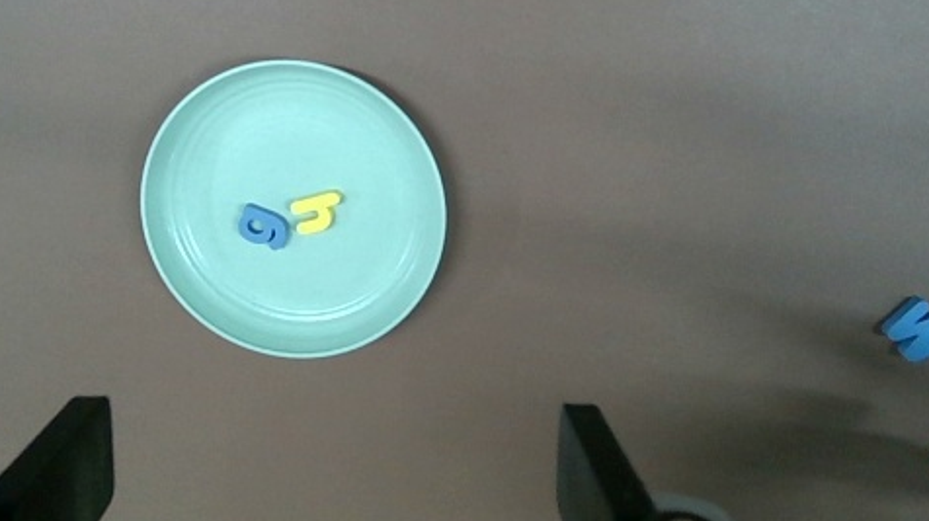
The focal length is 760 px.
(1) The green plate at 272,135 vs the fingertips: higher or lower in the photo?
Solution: higher
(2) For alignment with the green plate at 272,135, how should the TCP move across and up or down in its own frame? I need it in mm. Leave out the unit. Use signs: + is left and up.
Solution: (64, 45)
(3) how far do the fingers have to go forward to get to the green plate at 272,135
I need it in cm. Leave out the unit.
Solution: 33.8
